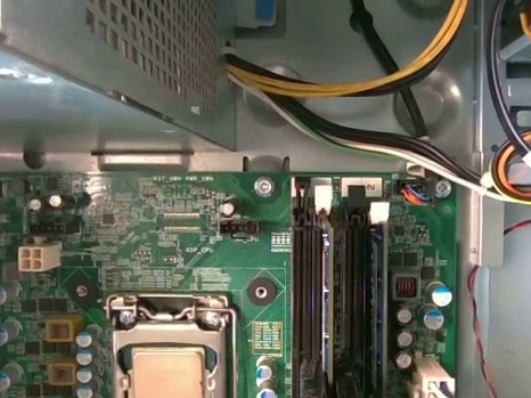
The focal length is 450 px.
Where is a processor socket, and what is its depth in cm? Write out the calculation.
Pixel: (168, 380)
Endpoints: (112, 372), (235, 364)
Apparent size = sqrt((235 - 112)**2 + (372 - 364)**2) = 123 px
Real size ~ 5.0 cm
Distance from the camera = focal length * real size / apparent size = 450 * 5.0 / 123 = 18.3 cm
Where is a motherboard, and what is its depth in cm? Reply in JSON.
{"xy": [166, 232], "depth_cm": 18.7}
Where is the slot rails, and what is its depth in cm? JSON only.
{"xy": [308, 287], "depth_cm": 17.2}
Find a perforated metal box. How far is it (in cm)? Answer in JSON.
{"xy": [109, 25], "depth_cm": 7.0}
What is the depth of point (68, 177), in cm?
18.6
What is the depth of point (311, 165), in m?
0.193
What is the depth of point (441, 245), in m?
0.186
